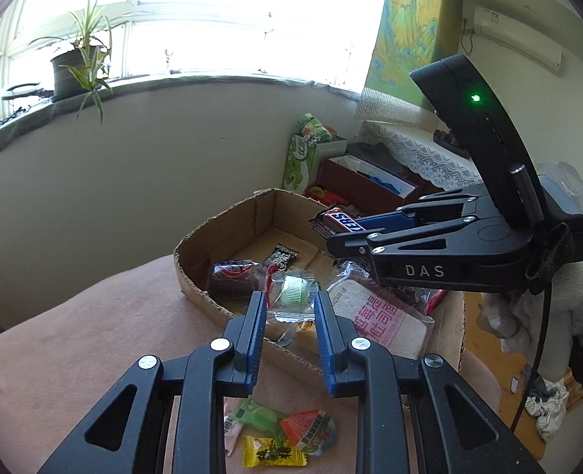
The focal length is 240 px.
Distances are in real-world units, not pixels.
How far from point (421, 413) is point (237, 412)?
5.91 inches

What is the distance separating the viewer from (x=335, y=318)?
0.316 ft

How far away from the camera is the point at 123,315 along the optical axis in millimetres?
193

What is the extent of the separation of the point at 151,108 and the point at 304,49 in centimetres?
149.5

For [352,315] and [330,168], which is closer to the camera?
[352,315]

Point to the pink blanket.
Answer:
[78, 329]

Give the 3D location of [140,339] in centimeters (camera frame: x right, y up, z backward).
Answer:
(-14.1, -9.6, -18.0)

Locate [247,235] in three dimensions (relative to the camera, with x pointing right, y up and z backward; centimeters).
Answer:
(-5.5, 0.2, -29.6)

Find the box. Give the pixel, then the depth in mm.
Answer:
(216, 226), 243 mm

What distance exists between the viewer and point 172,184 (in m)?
0.600

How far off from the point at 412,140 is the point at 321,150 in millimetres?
464

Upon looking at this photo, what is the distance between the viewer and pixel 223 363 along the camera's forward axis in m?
0.073

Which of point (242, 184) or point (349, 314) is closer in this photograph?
point (349, 314)

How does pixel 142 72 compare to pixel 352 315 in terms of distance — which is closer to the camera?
pixel 352 315

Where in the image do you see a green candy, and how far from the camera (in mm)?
[293, 293], 123 mm

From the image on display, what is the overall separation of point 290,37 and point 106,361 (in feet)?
6.108

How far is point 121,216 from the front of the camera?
1.727ft

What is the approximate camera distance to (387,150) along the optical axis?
101.3 centimetres

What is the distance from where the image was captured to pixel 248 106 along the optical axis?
0.624 meters

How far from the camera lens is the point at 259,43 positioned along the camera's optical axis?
116.3 cm
